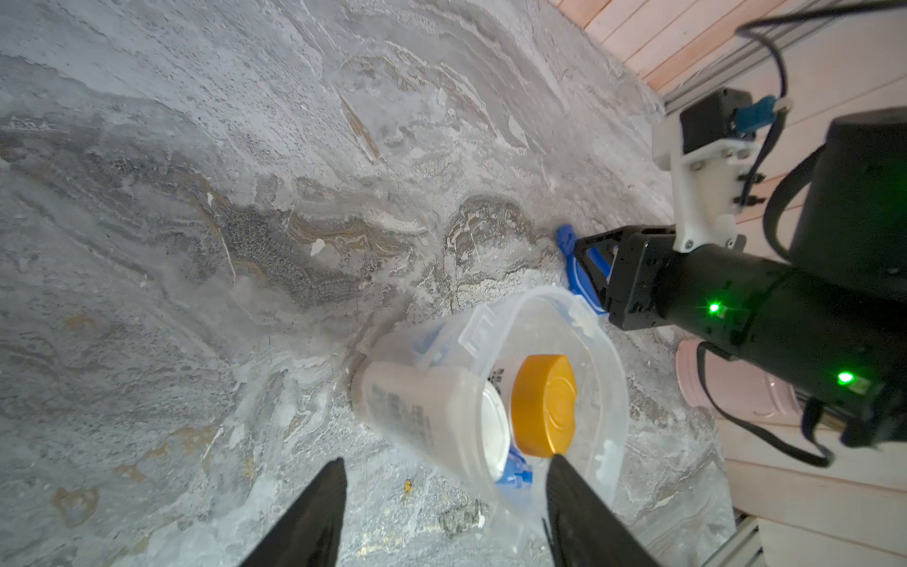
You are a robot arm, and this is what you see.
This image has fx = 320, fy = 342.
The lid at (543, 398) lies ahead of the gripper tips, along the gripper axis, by 3.8 cm.
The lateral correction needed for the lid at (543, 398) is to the right.
